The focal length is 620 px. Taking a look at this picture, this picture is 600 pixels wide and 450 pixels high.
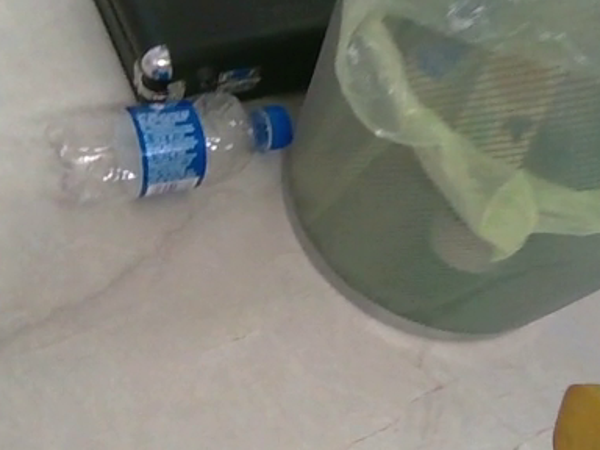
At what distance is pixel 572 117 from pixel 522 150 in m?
0.02

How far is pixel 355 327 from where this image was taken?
0.39 m

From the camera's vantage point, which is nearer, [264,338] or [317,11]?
[264,338]

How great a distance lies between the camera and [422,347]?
397mm

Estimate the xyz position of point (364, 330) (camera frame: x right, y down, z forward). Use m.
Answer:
(0.040, 0.065, 0.392)

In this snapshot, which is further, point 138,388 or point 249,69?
point 249,69

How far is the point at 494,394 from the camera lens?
0.40 metres

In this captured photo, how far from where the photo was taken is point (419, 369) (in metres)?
0.39

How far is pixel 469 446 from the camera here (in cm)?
37.4

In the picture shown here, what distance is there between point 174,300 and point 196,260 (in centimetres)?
3.1

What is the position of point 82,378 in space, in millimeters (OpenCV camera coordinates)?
(-119, 84, 329)

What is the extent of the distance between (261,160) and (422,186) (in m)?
0.17

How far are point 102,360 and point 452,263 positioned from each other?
0.20m

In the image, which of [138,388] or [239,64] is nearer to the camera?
[138,388]

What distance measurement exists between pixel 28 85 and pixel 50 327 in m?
0.18

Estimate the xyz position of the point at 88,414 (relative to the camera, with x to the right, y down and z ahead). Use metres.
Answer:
(-0.112, 0.101, 0.322)

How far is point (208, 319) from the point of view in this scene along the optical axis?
367mm

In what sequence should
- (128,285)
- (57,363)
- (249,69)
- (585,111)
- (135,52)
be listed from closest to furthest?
(585,111), (57,363), (128,285), (135,52), (249,69)

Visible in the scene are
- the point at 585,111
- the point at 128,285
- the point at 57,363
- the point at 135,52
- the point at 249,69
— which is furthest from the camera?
the point at 249,69

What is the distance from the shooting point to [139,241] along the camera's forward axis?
1.242 feet

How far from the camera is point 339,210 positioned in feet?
1.15

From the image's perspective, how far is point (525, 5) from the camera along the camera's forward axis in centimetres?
17.1

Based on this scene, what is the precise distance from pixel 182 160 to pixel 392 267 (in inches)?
5.42
